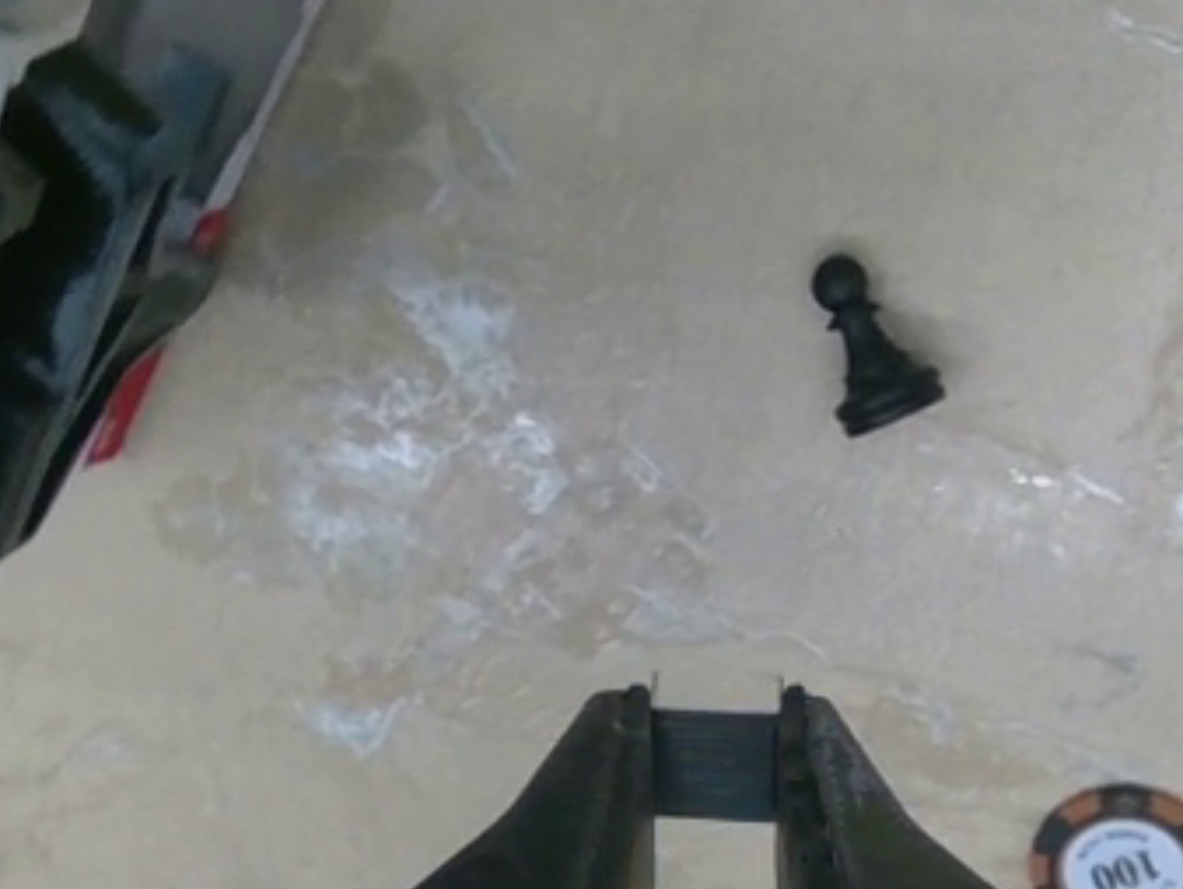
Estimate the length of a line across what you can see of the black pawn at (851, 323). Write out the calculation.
Actual size: about 3.2 cm
Edges: (823, 265), (899, 418)
Size in the image = sqrt((899 - 823)^2 + (418 - 265)^2) = 171 px
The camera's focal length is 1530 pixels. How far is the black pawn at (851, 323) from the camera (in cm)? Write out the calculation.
Distance from the camera = focal length * actual size / size in the image = 1530 * 3.2 / 171 = 28.6 cm
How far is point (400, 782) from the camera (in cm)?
35.4
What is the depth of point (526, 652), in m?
0.34
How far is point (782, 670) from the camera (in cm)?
32.4
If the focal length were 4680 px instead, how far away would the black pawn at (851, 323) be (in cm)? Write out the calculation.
Distance from the camera = focal length * actual size / size in the image = 4680 * 3.2 / 171 = 87.6 cm
